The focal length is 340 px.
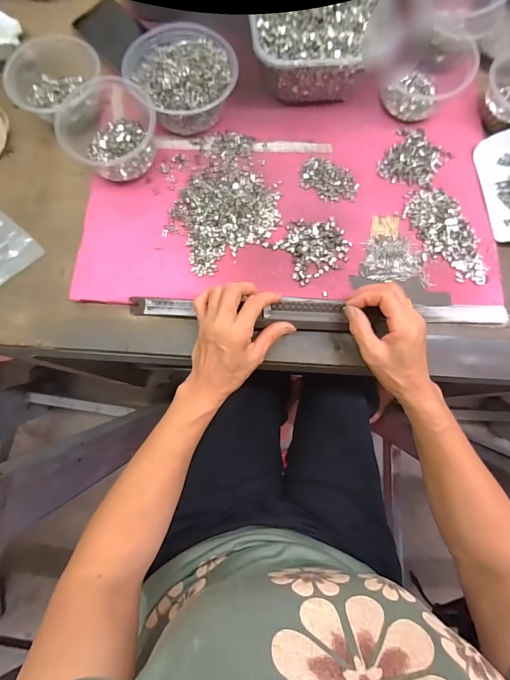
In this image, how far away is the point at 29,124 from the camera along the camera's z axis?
0.46m

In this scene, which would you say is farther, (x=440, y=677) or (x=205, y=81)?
(x=205, y=81)

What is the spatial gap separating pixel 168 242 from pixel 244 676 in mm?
406

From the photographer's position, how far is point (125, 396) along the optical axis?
0.99 metres

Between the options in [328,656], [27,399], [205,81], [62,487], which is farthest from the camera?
[27,399]

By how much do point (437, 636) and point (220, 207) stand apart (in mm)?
449

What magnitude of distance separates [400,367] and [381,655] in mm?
227

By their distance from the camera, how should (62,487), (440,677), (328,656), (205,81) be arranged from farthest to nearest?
(62,487) → (205,81) → (328,656) → (440,677)

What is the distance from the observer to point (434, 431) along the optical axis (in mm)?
350

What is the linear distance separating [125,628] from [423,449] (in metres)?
0.33

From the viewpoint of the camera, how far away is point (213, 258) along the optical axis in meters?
0.42

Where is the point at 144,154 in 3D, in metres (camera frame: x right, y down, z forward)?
(-0.138, -0.233, 0.422)

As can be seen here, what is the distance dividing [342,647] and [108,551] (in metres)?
0.21

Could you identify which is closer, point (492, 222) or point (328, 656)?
point (328, 656)

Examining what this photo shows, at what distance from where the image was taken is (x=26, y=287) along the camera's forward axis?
41.0 cm

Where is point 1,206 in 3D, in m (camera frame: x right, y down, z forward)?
(-0.325, -0.171, 0.430)

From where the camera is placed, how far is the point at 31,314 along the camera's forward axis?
404mm

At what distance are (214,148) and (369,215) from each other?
22.4 cm

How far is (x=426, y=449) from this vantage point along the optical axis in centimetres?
36.1

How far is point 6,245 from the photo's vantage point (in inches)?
16.64

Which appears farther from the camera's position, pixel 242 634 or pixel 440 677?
pixel 242 634

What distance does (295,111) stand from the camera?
1.541ft

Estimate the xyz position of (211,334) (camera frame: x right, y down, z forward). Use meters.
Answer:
(-0.046, -0.006, 0.358)
